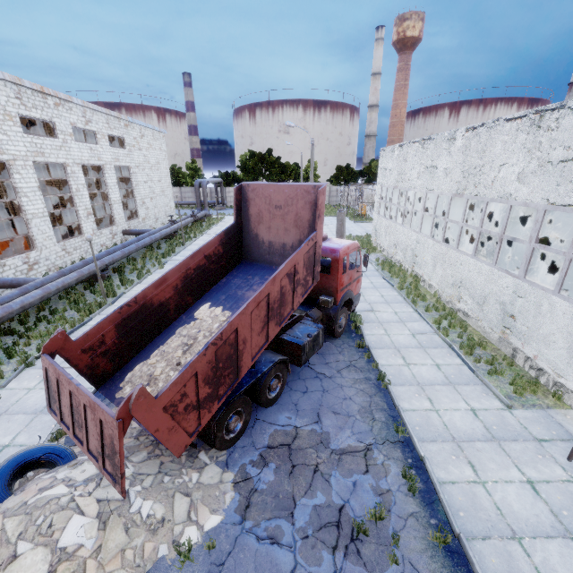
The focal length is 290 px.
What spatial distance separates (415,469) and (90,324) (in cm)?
1332

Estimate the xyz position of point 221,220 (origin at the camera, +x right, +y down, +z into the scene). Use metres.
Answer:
(-9.01, -9.13, 39.75)

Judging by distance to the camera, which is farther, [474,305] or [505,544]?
[474,305]

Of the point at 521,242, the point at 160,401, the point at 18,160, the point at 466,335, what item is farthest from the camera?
the point at 18,160

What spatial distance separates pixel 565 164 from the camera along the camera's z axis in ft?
26.6

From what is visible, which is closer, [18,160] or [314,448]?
[314,448]

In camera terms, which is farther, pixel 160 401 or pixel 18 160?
pixel 18 160

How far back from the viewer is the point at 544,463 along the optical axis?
649 centimetres

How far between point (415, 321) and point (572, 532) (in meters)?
7.91

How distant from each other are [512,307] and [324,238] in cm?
701

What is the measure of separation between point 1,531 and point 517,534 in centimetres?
870

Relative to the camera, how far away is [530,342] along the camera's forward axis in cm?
932

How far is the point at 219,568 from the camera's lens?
480cm

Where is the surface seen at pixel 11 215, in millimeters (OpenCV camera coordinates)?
(-29699, -7678, 30906)

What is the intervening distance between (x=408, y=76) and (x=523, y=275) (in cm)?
9054

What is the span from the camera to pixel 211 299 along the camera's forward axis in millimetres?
8625

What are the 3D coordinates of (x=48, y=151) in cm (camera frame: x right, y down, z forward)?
(-1560, -884, 1880)

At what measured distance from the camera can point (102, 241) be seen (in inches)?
955

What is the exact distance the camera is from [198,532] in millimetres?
5234

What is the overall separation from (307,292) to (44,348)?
5.97 m

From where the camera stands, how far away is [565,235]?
1781 cm

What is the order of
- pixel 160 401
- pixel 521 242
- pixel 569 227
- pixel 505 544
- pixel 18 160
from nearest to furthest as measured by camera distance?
pixel 160 401 → pixel 505 544 → pixel 521 242 → pixel 18 160 → pixel 569 227

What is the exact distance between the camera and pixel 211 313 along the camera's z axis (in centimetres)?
804
